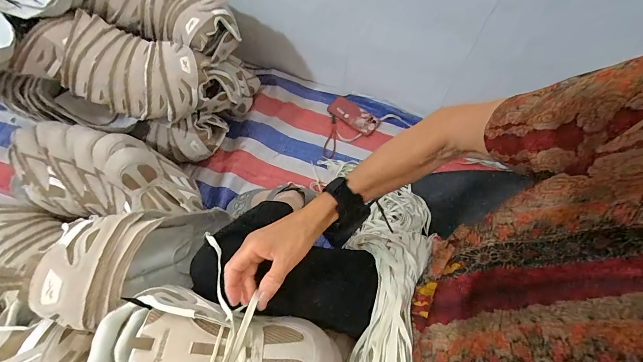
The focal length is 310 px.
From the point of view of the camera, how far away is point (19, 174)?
67.4cm

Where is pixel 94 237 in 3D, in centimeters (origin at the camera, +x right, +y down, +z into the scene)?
(-28.0, 7.0, 37.8)

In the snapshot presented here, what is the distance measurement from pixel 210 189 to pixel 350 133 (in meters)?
0.43

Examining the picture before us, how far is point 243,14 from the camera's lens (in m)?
0.85

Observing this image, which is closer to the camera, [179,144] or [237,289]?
[237,289]

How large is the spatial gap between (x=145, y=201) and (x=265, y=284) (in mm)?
468

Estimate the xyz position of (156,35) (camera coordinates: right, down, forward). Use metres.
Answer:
(-0.395, -0.349, 0.736)

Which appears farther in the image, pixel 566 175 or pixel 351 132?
pixel 351 132

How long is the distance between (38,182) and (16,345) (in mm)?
412

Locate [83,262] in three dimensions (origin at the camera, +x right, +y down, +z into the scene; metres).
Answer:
(-0.276, 0.095, 0.356)

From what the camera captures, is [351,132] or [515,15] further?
[351,132]

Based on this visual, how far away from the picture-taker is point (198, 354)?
12.63 inches

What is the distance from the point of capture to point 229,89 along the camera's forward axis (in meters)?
0.76

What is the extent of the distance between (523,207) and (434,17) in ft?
1.96

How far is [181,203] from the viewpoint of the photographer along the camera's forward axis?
684mm

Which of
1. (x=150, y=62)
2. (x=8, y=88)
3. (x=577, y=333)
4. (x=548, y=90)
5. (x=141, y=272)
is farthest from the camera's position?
(x=8, y=88)

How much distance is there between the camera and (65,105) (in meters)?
0.72

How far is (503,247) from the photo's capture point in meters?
0.27

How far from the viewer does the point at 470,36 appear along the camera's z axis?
718mm

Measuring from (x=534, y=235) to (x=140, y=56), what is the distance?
0.73 m

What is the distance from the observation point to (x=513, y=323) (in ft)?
0.78

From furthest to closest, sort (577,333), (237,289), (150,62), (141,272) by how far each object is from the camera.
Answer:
(150,62) > (141,272) > (237,289) > (577,333)
